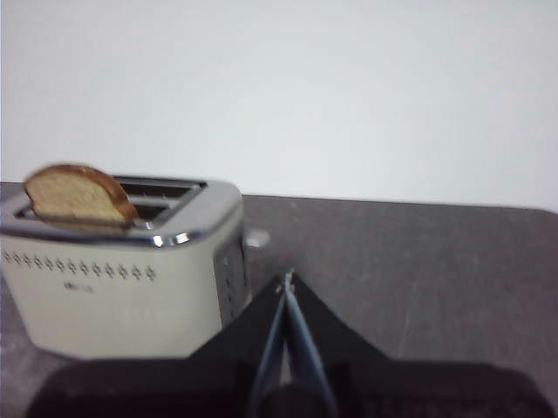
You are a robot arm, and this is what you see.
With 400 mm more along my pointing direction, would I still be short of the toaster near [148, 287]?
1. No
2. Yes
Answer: 1
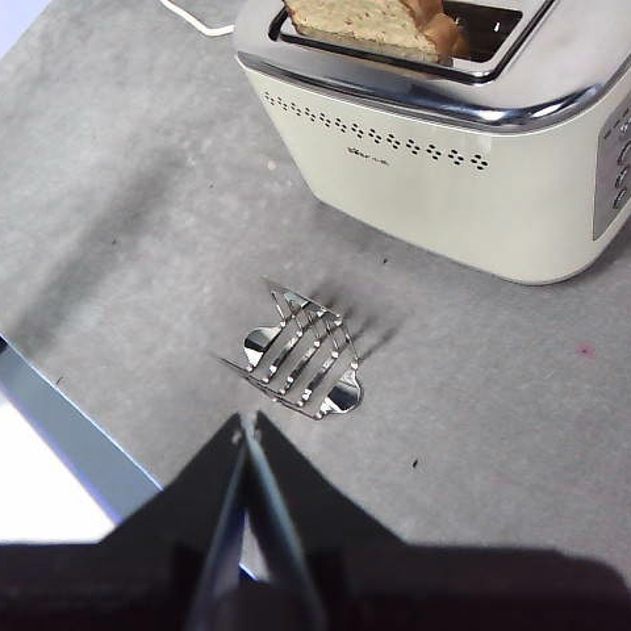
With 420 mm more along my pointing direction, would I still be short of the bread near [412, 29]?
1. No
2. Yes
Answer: 1
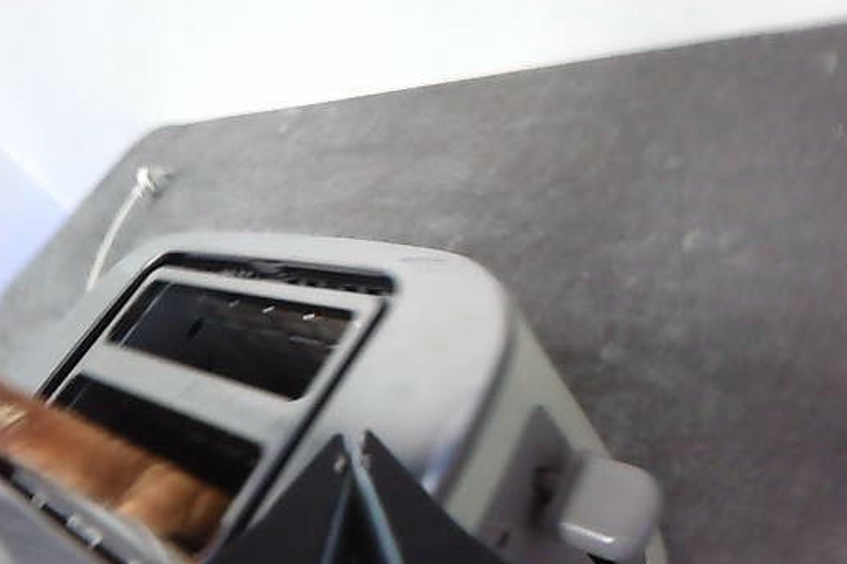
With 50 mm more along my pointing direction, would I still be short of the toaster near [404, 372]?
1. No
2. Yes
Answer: 2
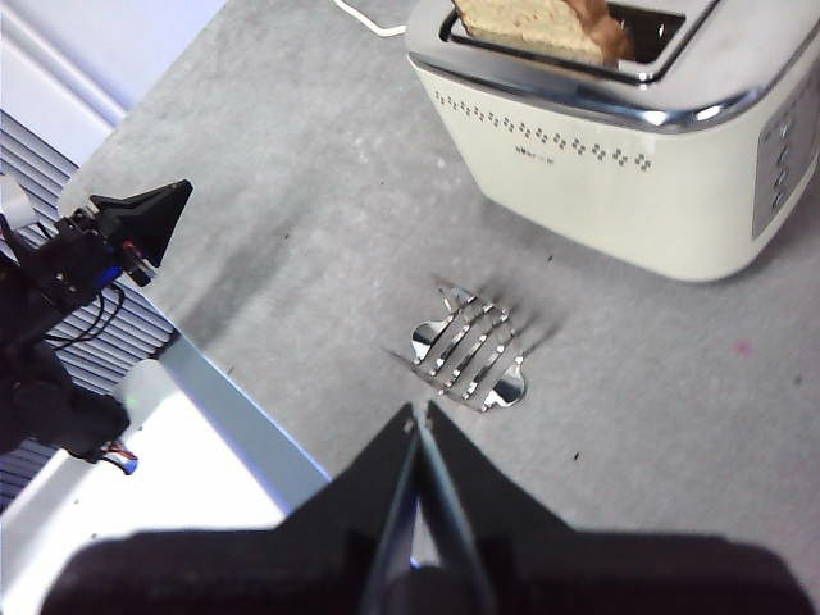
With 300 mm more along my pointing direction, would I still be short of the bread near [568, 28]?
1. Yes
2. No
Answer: 2
